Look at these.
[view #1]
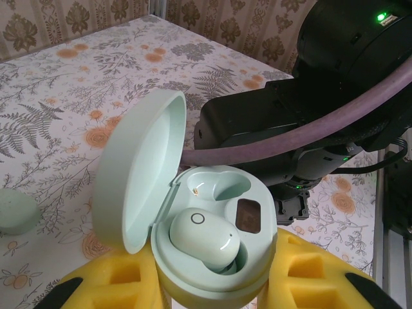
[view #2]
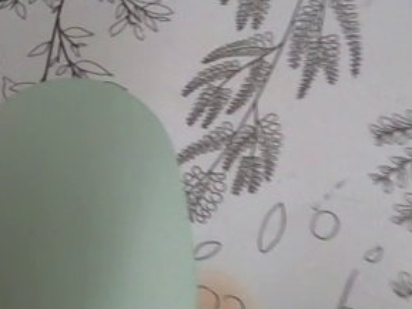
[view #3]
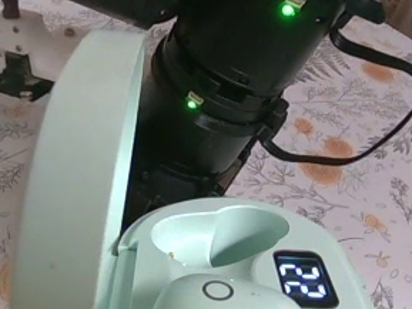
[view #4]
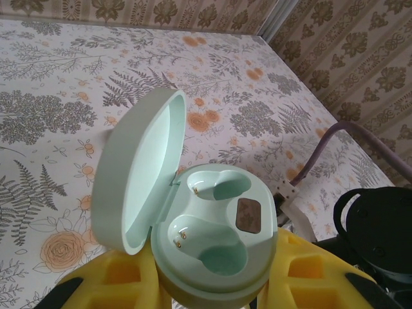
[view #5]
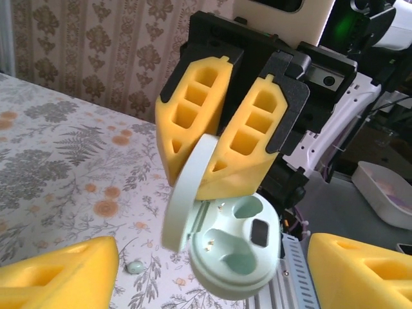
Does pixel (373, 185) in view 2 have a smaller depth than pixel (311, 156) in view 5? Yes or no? Yes
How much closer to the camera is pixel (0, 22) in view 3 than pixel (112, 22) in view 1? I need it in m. 0.430 metres
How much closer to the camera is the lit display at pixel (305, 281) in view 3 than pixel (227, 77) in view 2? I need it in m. 0.046 metres
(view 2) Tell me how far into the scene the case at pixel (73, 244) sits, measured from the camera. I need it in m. 0.092 metres
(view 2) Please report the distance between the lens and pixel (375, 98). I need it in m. 0.133 metres
